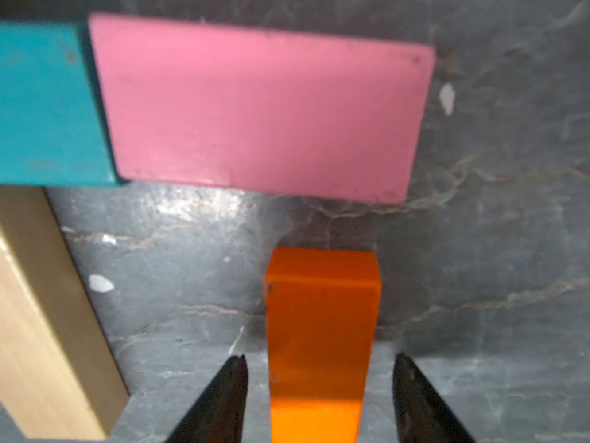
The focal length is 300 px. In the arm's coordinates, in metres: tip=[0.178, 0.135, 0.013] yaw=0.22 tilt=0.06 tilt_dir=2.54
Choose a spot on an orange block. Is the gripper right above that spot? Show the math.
Orange block: pixel (321, 311)
Where the gripper would land: (329, 369)
Offset right in the picture ≈ -0.002 m
Offset up in the picture ≈ 0.029 m
Picture right, in the arm's axes = (cos(yaw), sin(yaw)) = (cos(0.22), sin(0.22)) = (0.976, 0.218)
Picture up, in the arm's axes = (-sin(yaw), cos(yaw)) = (-0.218, 0.976)
Move = offset right × picture right + offset up × picture up = -0.002 × (0.976, 0.218) + 0.029 × (-0.218, 0.976) = (-0.008, 0.028) m
Target = tip + move = (0.178, 0.135) + (-0.008, 0.028) = (0.170, 0.163) m
Distance to move = √((-0.008)² + 0.028²) = 0.029 m
Lined up (within 0.02 m)? 0.029 ≥ 0.02, so no
